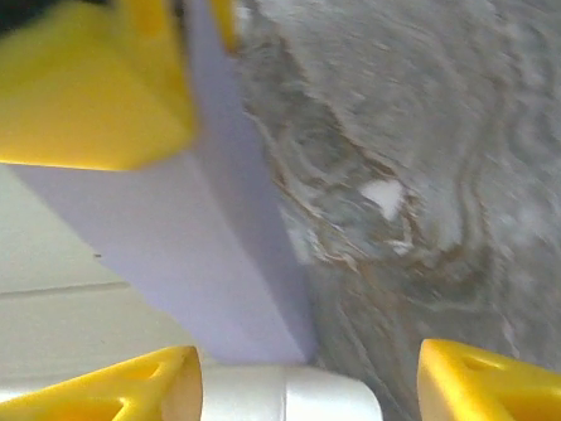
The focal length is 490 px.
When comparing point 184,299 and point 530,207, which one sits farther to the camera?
point 530,207

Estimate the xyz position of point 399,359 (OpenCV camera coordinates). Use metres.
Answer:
(0.045, 0.056, 0.187)

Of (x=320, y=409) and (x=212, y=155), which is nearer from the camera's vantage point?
(x=212, y=155)

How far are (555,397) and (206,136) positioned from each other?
0.228ft

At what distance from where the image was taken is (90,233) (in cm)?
10.9

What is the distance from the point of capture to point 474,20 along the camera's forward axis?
27.7cm

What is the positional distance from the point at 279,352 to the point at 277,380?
18mm

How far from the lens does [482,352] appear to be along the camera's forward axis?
0.276 feet

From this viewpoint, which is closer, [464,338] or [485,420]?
[485,420]

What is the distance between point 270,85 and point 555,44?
15.9 cm

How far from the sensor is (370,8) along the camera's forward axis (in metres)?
0.301

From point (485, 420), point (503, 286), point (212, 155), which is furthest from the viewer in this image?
point (503, 286)

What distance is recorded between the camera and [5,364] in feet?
0.717

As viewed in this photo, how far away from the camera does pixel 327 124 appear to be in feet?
0.841

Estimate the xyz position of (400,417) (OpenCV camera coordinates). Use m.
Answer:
(0.043, 0.073, 0.176)

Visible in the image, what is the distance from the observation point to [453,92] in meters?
0.251

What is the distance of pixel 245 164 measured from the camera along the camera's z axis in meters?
0.123

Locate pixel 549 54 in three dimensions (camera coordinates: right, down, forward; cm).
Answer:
(14.4, -8.4, 25.2)

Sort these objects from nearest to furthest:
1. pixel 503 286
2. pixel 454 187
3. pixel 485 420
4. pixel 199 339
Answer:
1. pixel 485 420
2. pixel 199 339
3. pixel 503 286
4. pixel 454 187

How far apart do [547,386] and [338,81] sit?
0.224 metres

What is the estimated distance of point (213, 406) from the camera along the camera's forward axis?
19.0cm

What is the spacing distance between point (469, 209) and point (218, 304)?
0.126 meters

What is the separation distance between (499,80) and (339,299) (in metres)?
0.146
